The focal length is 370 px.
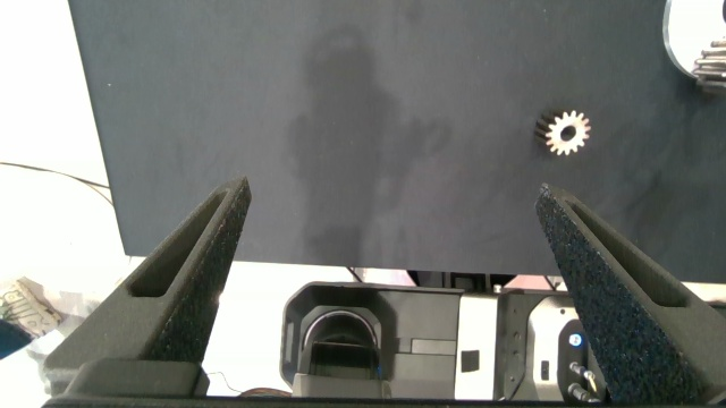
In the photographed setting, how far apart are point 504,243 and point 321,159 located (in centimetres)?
22.5

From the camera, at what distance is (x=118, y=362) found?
61mm

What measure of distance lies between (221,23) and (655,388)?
36.5 cm

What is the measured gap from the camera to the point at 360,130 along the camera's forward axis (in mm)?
363

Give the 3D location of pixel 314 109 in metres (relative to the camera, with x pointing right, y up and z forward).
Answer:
(-0.046, 0.090, 0.353)

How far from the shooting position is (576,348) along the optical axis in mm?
514

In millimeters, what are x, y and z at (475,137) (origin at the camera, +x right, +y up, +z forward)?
(113, 66, 369)

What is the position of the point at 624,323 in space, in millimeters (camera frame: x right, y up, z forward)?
(59, -27, 82)

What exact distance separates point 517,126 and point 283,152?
236mm

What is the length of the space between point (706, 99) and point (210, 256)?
0.48 metres

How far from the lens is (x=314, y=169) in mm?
378

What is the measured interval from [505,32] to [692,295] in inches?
12.25

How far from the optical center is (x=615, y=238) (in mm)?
97

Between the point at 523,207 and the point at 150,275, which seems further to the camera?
the point at 523,207

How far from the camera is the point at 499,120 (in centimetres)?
36.2

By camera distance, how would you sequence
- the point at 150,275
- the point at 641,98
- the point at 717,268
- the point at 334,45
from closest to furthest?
the point at 150,275 < the point at 334,45 < the point at 641,98 < the point at 717,268

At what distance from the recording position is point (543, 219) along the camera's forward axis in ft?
0.40

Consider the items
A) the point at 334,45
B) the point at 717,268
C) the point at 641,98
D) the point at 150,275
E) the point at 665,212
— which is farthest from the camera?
the point at 717,268

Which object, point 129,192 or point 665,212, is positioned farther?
point 665,212

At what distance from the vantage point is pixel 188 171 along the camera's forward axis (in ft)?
1.23

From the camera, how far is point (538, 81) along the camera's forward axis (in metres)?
0.35

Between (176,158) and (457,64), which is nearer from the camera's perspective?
(457,64)

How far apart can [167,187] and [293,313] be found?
215 millimetres
